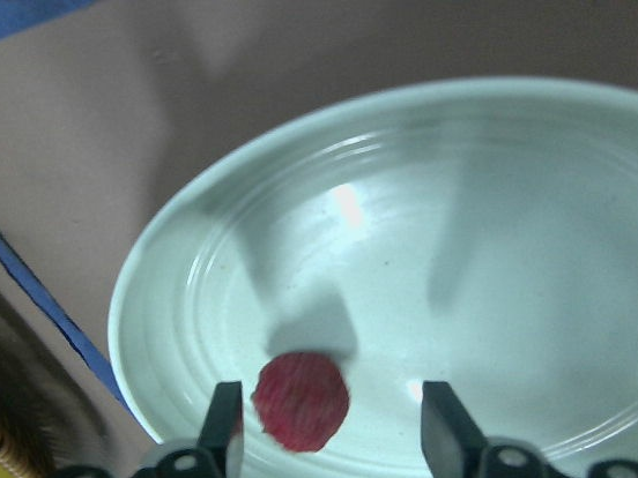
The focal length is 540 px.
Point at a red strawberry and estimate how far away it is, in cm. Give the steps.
Location: (299, 397)
Opposite edges: (265, 366), (336, 430)
Size in the image = √((336 − 265)² + (430 − 366)²) = 96 px
Actual size ≈ 3.2 cm
Distance = focal length × actual size / size in the image = 540 × 3.2 / 96 = 18.0 cm
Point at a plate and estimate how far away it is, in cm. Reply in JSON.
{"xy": [453, 231], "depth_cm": 13.9}
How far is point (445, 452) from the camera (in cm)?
12.5
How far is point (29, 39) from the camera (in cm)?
12.6
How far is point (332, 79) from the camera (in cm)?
12.3
